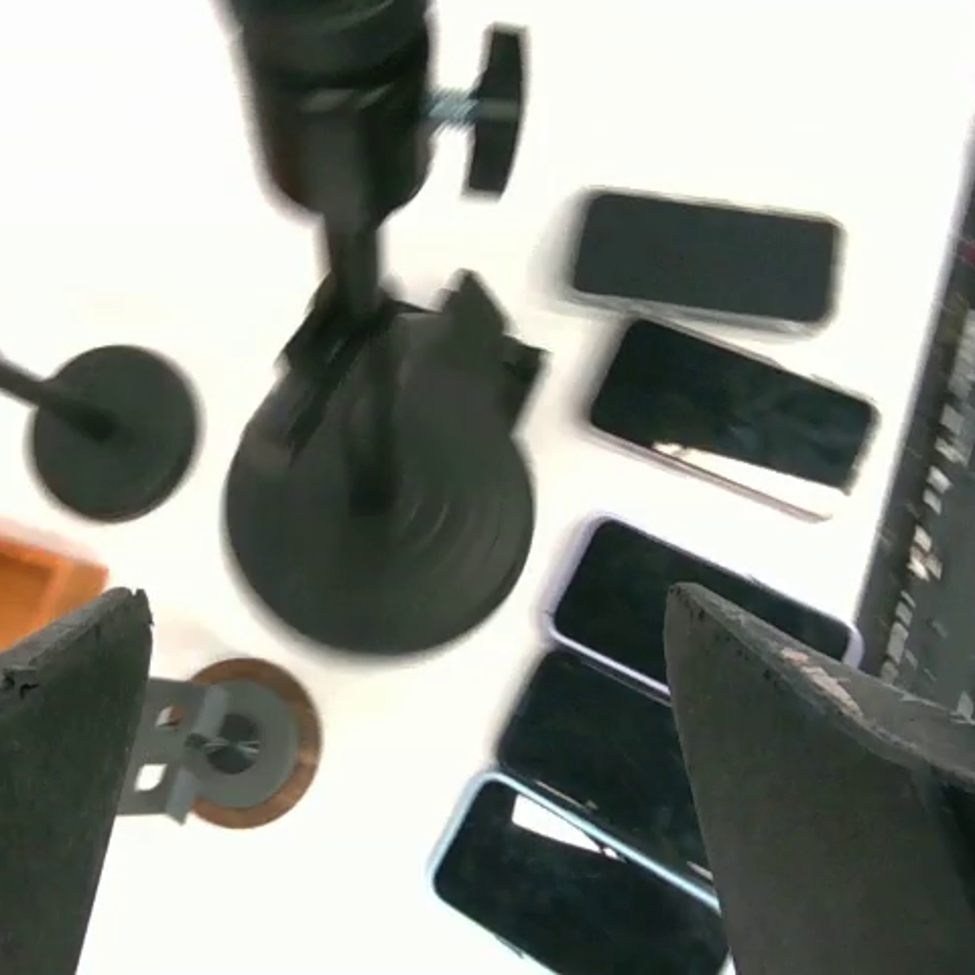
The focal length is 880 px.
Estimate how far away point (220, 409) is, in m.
0.543
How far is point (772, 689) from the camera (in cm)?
10.1
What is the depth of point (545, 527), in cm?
49.3
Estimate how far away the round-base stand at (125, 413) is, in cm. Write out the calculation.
Physical size ≈ 10.7 cm
Edges: (73, 511), (155, 357)
Size in the image = √((155 - 73)² + (511 - 357)²) = 174 px
Depth = focal length × physical size / size in the image = 880 × 10.7 / 174 = 54.1 cm
